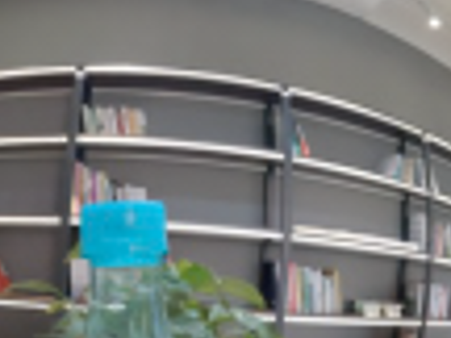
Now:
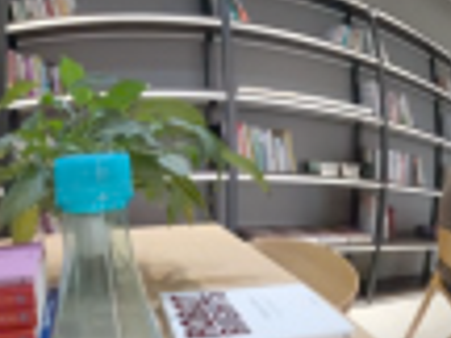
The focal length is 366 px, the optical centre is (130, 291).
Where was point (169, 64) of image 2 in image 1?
[229, 196]
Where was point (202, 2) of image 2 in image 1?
[266, 131]
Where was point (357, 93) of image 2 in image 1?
[405, 227]
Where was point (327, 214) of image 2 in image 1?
out of view
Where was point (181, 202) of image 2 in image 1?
out of view
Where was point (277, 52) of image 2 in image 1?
[333, 186]
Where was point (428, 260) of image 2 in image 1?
out of view
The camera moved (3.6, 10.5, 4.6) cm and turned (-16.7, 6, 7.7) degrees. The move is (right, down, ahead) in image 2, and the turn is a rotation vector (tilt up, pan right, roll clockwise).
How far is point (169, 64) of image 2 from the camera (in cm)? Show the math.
Match in image 1: (229, 196)
Lens distortion: too large to triangulate
Depth by eye ≈ 174.6 cm
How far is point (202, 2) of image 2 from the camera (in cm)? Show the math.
Match in image 1: (266, 131)
Lens distortion: too large to triangulate
Depth by eye ≈ 156.8 cm
